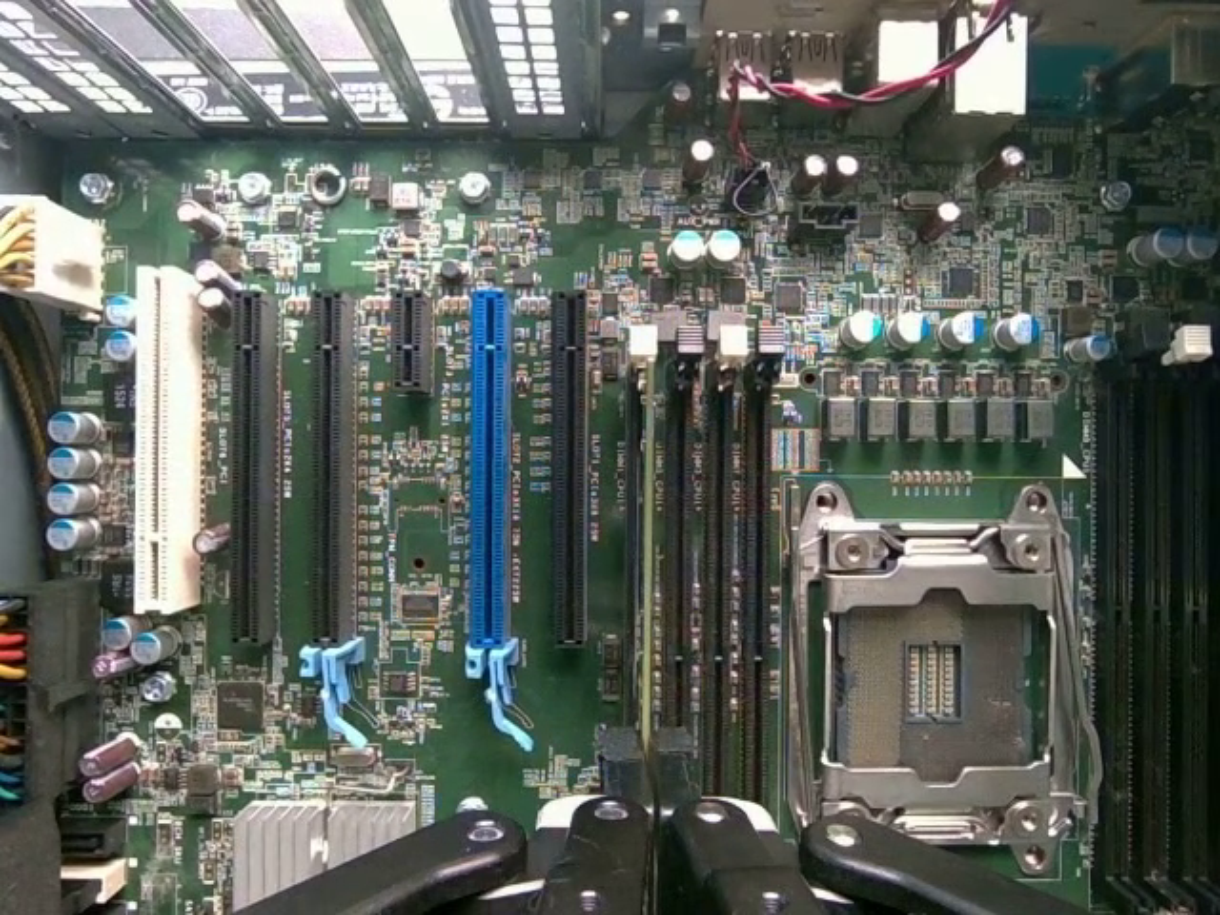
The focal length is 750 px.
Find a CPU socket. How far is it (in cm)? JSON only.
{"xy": [933, 675], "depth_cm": 19.6}
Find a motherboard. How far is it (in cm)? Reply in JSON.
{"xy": [460, 210], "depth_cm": 19.9}
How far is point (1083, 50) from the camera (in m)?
0.186
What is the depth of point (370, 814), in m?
0.192
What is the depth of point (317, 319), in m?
0.191
